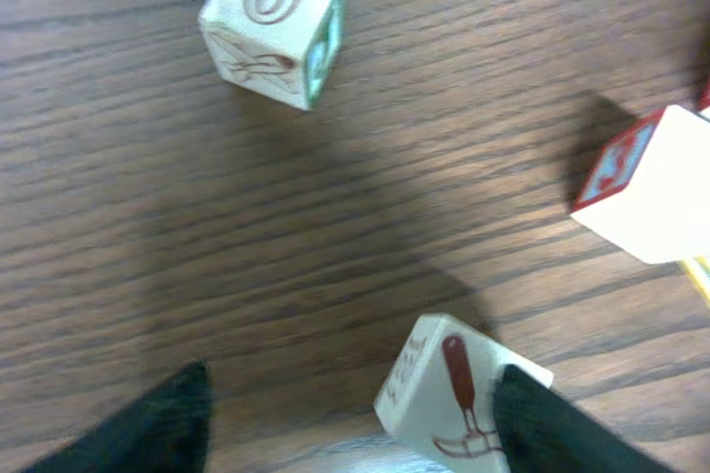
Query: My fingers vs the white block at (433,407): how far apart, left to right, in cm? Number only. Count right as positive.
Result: 1.9
